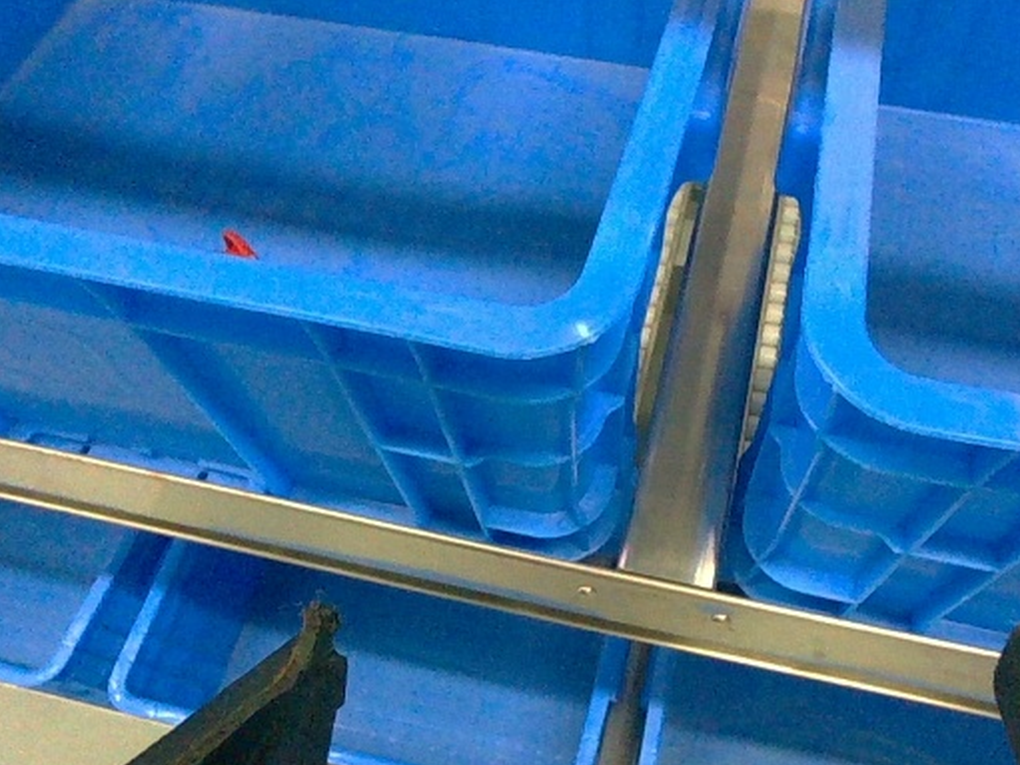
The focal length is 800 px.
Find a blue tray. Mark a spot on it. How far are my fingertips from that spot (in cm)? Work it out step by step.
Where the fingertips would meet: at (669, 652), depth ≈ 10.1 cm
Blue tray: at (472, 704), depth ≈ 80.1 cm
Forward = object depth − fingertip depth = 80.1 − 10.1 = 70.0 cm
Right of the fingertips ≈ -13.5 cm
Down from the fingertips ≈ 21.1 cm
Straight-line distance = √(forward² + right² + down²) = √(70.0² + (-13.5)² + 21.1²) = 74.3 cm
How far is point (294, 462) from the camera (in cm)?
30.8
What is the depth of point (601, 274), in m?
0.198
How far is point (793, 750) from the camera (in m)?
0.756
